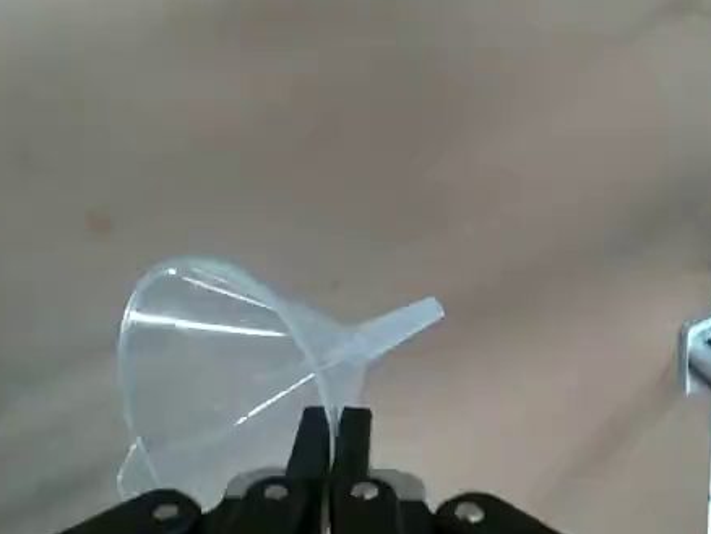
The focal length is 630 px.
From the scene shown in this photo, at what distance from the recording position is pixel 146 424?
227 mm

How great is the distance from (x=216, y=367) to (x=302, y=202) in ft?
0.49

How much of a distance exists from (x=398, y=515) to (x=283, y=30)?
262 mm

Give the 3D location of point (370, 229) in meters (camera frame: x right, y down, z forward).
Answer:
(0.010, -0.023, 0.384)

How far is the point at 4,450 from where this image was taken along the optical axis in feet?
1.26

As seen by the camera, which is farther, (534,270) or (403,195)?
(534,270)

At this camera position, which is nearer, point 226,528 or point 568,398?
point 226,528

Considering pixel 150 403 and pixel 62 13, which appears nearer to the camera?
pixel 150 403

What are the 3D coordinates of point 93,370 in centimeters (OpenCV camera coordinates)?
(-15.4, 6.1, 37.6)

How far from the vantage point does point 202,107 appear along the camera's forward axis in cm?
31.6

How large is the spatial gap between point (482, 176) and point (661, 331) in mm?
252

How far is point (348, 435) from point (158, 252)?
243mm

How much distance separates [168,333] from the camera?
8.76 inches

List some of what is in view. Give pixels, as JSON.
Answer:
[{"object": "clear funnel", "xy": [215, 366]}]

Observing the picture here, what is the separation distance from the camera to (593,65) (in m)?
0.37

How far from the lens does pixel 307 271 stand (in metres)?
0.39

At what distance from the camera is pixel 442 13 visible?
327mm

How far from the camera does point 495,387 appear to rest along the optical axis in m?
0.49
